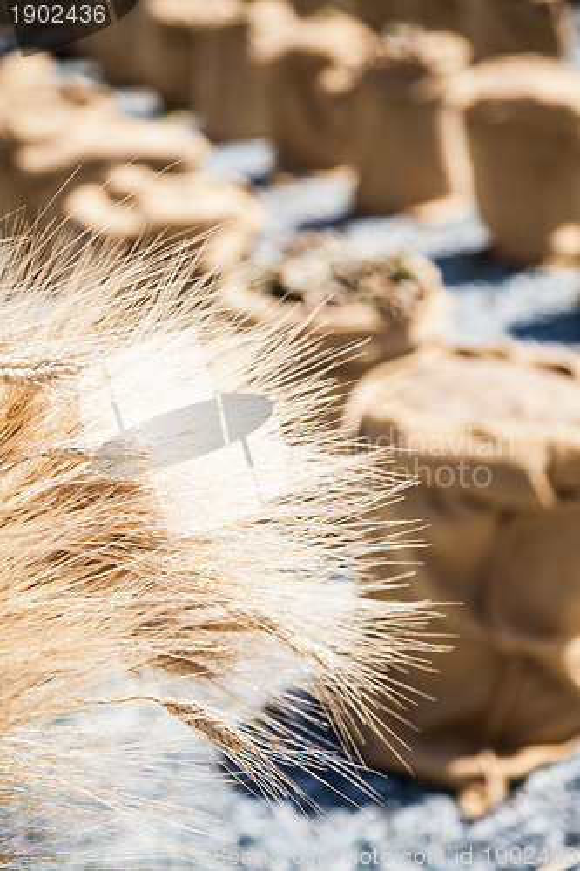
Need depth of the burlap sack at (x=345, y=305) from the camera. ~2.65 metres.
